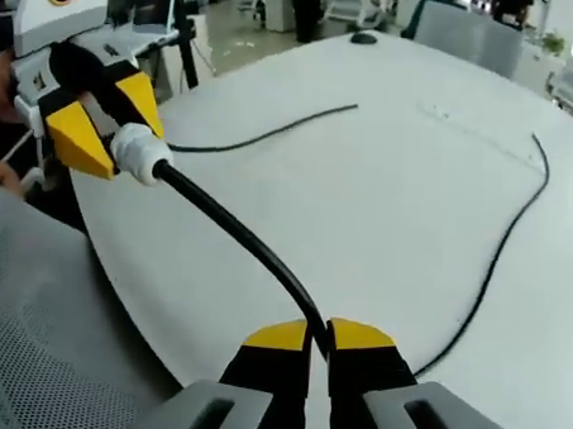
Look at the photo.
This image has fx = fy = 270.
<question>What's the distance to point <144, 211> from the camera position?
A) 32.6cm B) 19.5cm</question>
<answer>A</answer>
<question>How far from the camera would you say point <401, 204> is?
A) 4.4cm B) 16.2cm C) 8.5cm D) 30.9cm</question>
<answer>D</answer>
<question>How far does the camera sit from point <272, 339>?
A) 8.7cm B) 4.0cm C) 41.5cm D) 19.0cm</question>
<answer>A</answer>
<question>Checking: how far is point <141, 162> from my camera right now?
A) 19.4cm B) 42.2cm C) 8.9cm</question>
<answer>C</answer>
